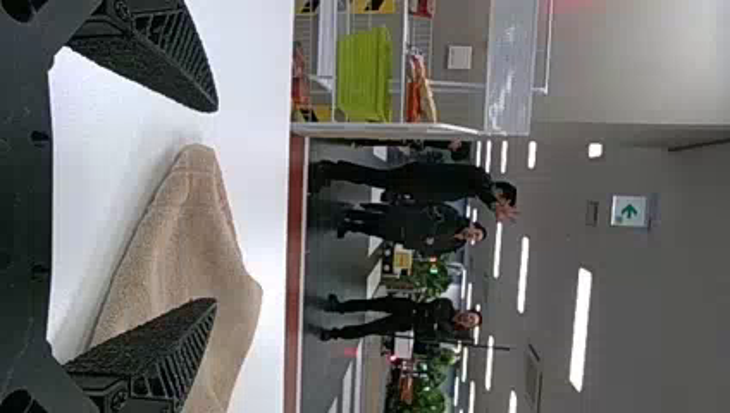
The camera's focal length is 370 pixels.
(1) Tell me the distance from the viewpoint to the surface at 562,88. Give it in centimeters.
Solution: 196.6 centimeters
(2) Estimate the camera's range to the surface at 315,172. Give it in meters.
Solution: 3.486 meters
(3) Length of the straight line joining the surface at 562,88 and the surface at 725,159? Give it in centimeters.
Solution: 111.6 centimeters
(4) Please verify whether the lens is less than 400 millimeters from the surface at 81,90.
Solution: yes
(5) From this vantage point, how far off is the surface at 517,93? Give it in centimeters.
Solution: 159.4 centimeters
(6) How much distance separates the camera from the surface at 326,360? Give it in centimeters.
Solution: 416.2 centimeters
